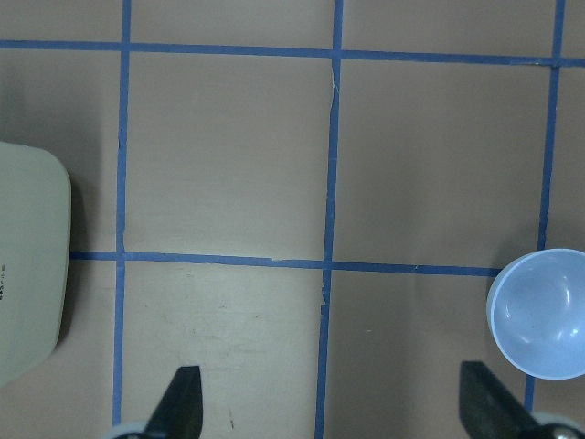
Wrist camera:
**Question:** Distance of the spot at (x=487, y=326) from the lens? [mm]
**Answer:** 490 millimetres

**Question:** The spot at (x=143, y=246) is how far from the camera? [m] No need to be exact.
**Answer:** 0.50 metres

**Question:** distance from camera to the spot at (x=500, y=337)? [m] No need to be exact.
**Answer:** 0.45 metres

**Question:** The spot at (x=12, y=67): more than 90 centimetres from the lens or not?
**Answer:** no

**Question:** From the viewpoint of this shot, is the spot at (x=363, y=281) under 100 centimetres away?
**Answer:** yes

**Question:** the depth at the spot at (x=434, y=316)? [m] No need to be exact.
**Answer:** 0.49 metres

